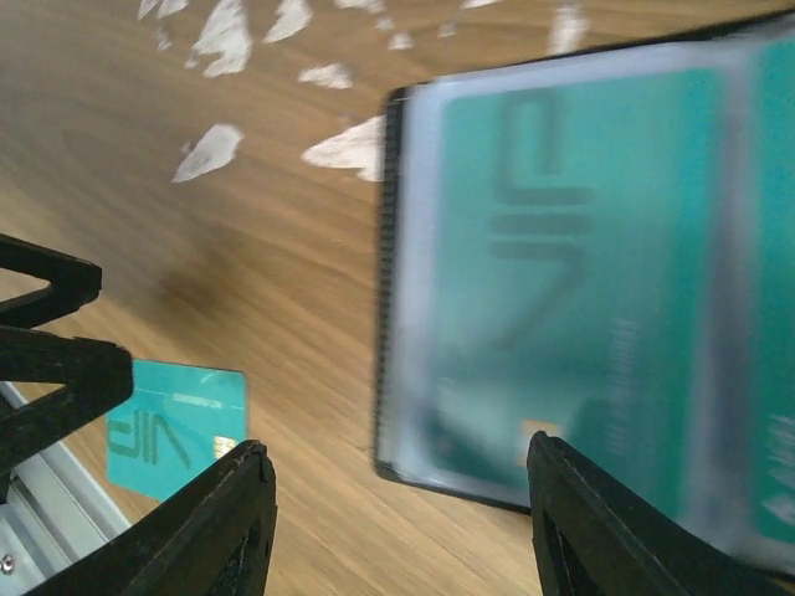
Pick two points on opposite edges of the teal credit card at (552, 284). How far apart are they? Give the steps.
True size ≈ 5.6 cm
Opposite edges: (437, 278), (706, 293)
Apparent size = √((706 - 437)² + (293 - 278)²) = 269 px
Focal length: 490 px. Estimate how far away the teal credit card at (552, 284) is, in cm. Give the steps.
Distance = focal length · true size / apparent size = 490 · 5.6 / 269 = 10.2 cm
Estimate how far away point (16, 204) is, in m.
0.249
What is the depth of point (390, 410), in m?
0.129
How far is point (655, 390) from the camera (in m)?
0.093
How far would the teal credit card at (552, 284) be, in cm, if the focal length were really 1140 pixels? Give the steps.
Distance = focal length · true size / apparent size = 1140 · 5.6 / 269 = 23.7 cm
